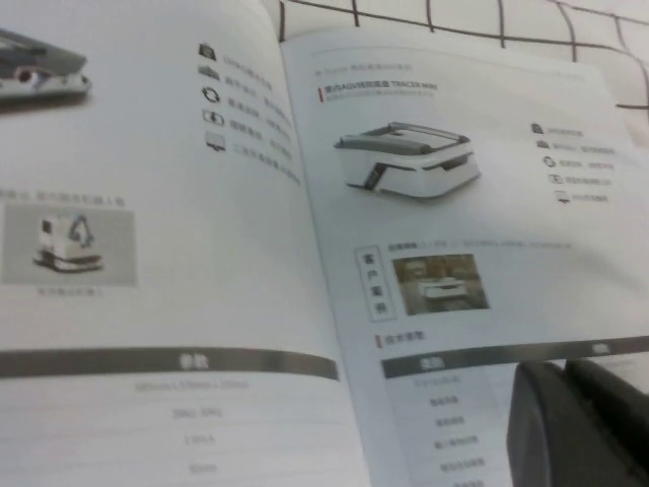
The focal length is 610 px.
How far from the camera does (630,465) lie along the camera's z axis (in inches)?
3.02

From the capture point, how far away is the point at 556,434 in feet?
0.28

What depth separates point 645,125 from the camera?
39.1cm

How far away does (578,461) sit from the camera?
7.7 centimetres

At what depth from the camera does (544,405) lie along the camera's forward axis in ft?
0.30

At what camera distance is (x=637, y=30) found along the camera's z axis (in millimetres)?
427

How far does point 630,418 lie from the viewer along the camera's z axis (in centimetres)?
8.9

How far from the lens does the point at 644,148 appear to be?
38.0 centimetres

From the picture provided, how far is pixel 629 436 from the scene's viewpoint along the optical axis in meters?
0.09
